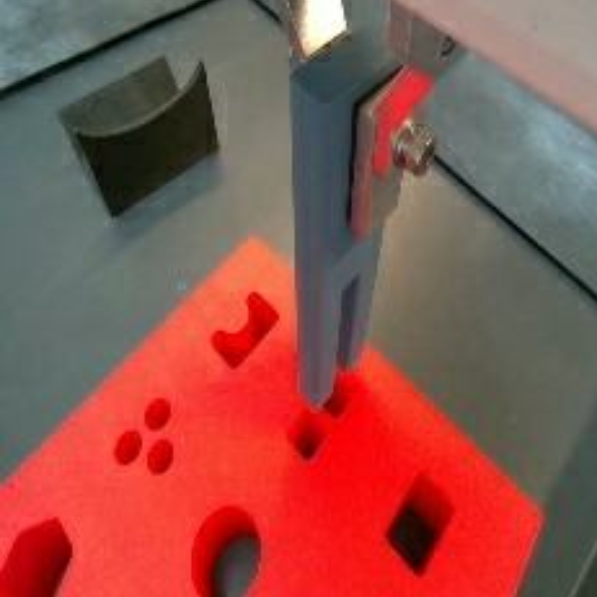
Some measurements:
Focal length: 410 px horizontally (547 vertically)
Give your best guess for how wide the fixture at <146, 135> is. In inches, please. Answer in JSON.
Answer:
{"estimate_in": 4.8}
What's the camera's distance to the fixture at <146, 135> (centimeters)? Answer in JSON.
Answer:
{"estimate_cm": 36.7}
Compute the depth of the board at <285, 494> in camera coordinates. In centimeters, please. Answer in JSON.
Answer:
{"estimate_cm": 21.8}
